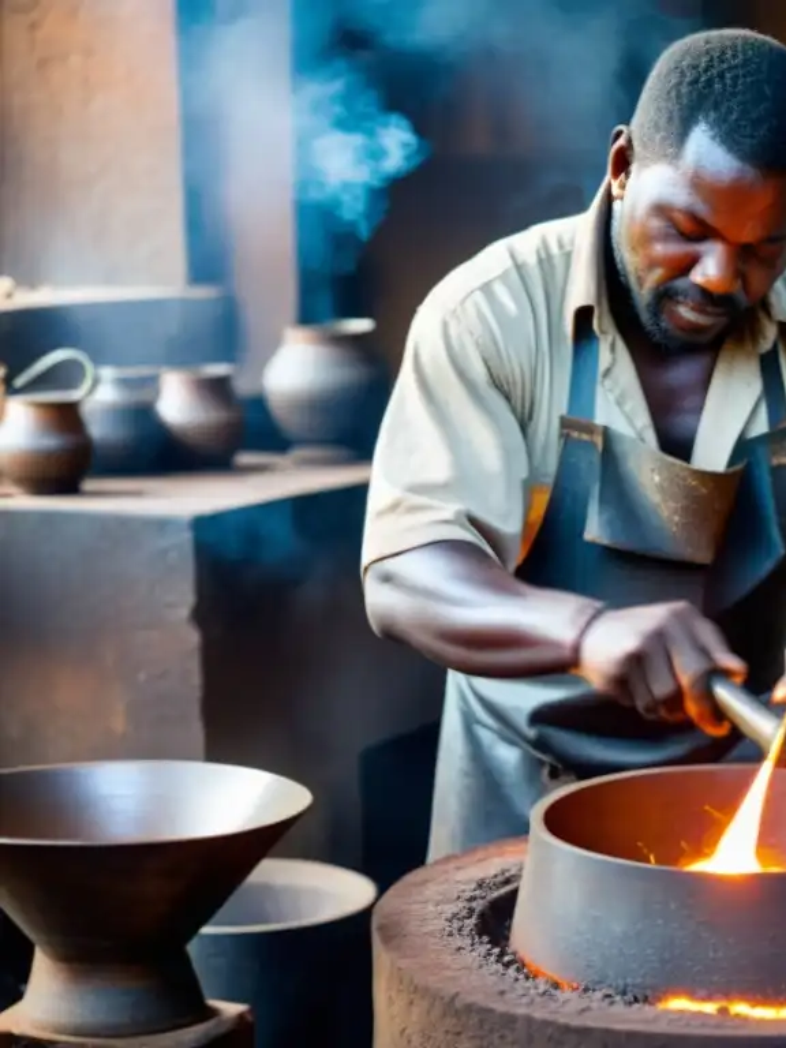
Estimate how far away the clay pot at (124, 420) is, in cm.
594.1
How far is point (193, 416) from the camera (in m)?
6.020
